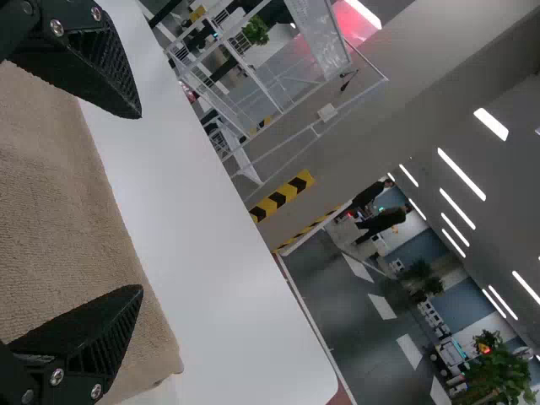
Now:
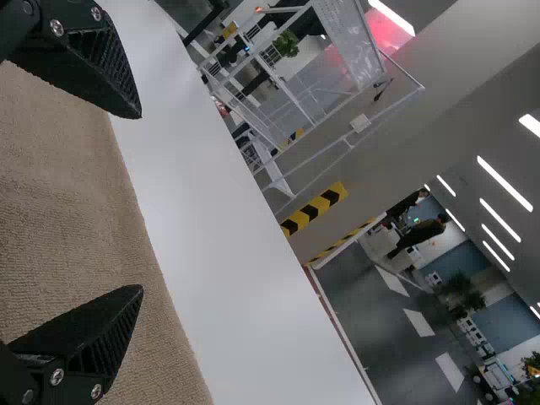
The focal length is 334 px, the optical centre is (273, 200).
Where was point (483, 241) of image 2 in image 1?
[442, 229]
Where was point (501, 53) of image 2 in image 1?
[458, 49]
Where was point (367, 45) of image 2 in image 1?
[334, 36]
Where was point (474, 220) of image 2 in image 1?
[434, 209]
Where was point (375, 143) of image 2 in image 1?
[341, 132]
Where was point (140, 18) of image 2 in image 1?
out of view
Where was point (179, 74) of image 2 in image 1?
[144, 55]
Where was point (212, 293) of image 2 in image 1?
[177, 259]
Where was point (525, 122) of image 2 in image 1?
[479, 116]
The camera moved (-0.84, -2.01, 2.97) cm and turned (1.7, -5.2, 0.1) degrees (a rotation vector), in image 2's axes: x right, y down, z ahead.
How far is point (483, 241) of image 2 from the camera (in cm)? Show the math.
Match in image 1: (442, 229)
Lens distortion: small
Without the rotation = (442, 229) rotated by (-1.7, 5.2, -0.1) degrees = (483, 240)
Shift in y = 240 − 241 = -1 px, too small to triangulate
Estimated depth ≈ 783.6 cm
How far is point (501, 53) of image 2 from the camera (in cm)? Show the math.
Match in image 1: (458, 49)
Lens distortion: small
Without the rotation = (458, 49) rotated by (-1.7, 5.2, -0.1) degrees = (497, 52)
Shift in x = 497 − 501 = -4 px, too small to triangulate
Estimated depth ≈ 204.0 cm
